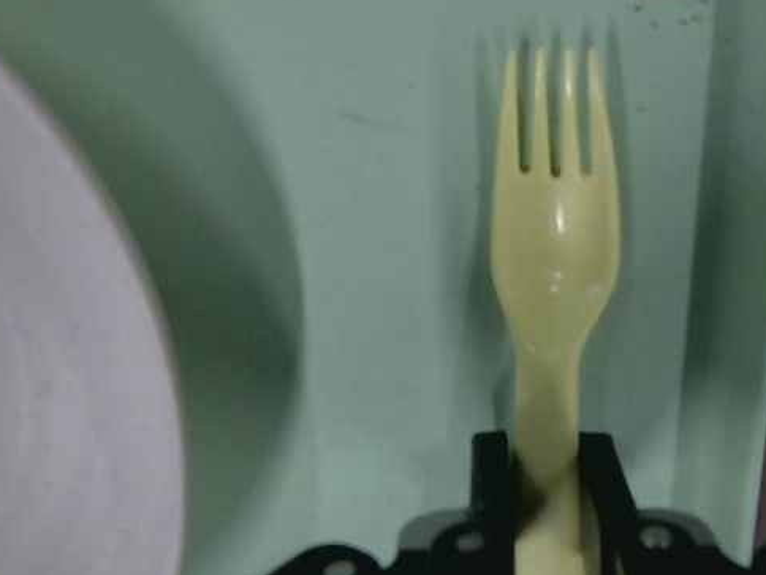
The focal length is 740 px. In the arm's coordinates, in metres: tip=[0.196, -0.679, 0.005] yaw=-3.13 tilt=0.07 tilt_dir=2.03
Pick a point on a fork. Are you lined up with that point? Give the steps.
Fork: at (556, 232)
Spot straight below the gripper: (542, 482)
Gap right in the picture: about 0.002 m
Gap up in the picture: about 0.057 m
Picture right, in the arm's axes = (cos(yaw), sin(yaw)) = (cos(-3.13), sin(-3.13)) = (-1.000, -0.012)
Picture up, in the arm's axes = (-sin(yaw), cos(yaw)) = (0.012, -1.000)
Move = gap right * picture right + gap up * picture up = 0.002 * (-1.000, -0.012) + 0.057 * (0.012, -1.000) = (-0.001, -0.057) m
Goal = tip + move = (0.196, -0.679) + (-0.001, -0.057) = (0.195, -0.736) m
Distance to move = sqrt((-0.001)^2 + (-0.057)^2) = 0.057 m
Lined up (within 0.02 m)? 0.057 >= 0.02, so no
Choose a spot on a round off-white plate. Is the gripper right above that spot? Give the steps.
Round off-white plate: at (81, 460)
Spot straight below the gripper: (542, 482)
Gap right in the picture: about -0.097 m
Gap up in the picture: about 0.010 m
Picture right, in the arm's axes = (cos(yaw), sin(yaw)) = (cos(-3.13), sin(-3.13)) = (-1.000, -0.012)
Picture up, in the arm's axes = (-sin(yaw), cos(yaw)) = (0.012, -1.000)
Move = gap right * picture right + gap up * picture up = -0.097 * (-1.000, -0.012) + 0.010 * (0.012, -1.000) = (0.097, -0.009) m
Goal = tip + move = (0.196, -0.679) + (0.097, -0.009) = (0.293, -0.688) m
Distance to move = sqrt(0.097^2 + (-0.009)^2) = 0.097 m
Lined up (within 0.02 m)? 0.097 >= 0.02, so no
